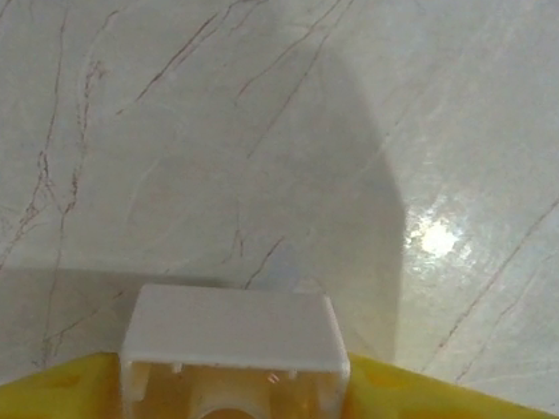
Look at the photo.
### distance from camera to the pale tan brick at column 232, row 389? Roughly is fine.
about 76 millimeters

### Of the spot at column 445, row 77 and the spot at column 491, row 383, which lies nearer to the camera?
the spot at column 445, row 77

### Straight-line distance, the pale tan brick at column 232, row 389 to the marbled table at column 198, row 63? Roughly is fine.
about 49 millimeters

### What's the range from the camera to the marbled table at column 198, row 63? Roughly is fine.
about 79 millimeters

### Say the depth of the spot at column 439, row 321. Roughly is fine.
about 100 millimeters

### For the log: distance between the spot at column 439, row 321 and the spot at column 151, row 194? Roughly is fine.
about 57 millimeters

### What is the depth value of the spot at column 145, row 178? Roughly is fine.
about 85 millimeters

